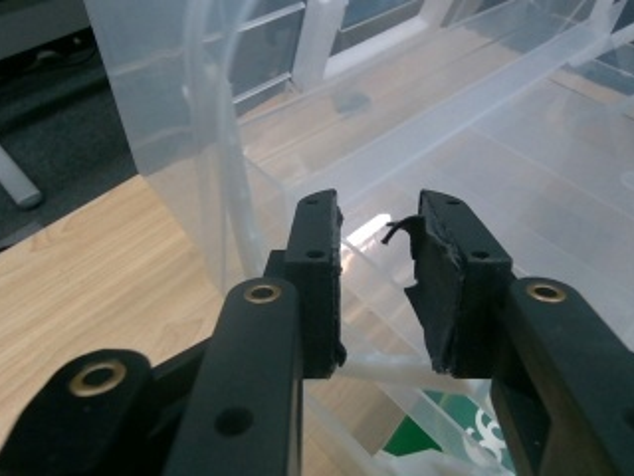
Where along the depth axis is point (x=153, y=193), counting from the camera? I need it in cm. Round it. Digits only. 42
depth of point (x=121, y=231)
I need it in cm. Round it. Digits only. 39
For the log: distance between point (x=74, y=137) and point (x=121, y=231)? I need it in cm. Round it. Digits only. 137
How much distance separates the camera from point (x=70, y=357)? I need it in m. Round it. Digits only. 0.32
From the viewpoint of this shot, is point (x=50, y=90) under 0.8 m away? No.
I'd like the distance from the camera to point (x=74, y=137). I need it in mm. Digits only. 1538
